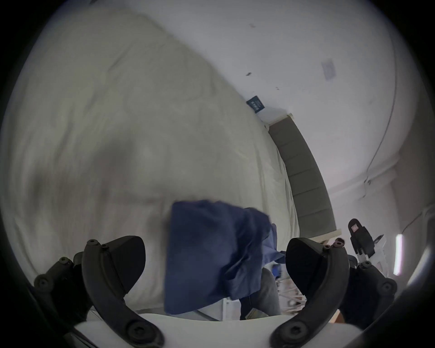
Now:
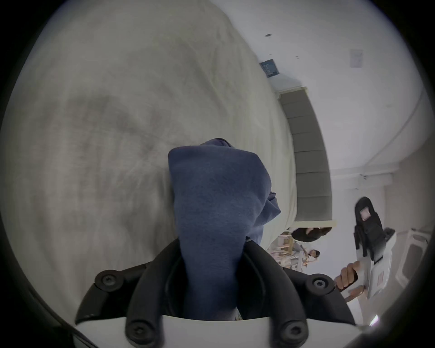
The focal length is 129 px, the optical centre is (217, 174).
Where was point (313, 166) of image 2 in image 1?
[309, 184]
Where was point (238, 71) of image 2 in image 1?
[222, 117]
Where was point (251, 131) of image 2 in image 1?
[235, 161]
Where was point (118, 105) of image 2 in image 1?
[152, 149]
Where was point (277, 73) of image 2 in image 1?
[263, 107]
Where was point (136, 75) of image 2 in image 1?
[158, 133]
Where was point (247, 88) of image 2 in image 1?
[230, 130]
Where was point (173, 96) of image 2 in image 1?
[178, 144]
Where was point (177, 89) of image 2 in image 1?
[180, 140]
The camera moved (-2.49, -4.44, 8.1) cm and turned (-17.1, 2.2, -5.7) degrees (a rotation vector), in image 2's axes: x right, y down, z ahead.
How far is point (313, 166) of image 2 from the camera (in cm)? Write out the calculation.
Same point in image 1: (309, 184)
Lens distortion: too large to triangulate
Depth by eye ≈ 72.5 cm
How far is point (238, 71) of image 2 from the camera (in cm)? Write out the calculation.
Same point in image 1: (222, 117)
Lens distortion: too large to triangulate
Depth by eye ≈ 23.5 cm
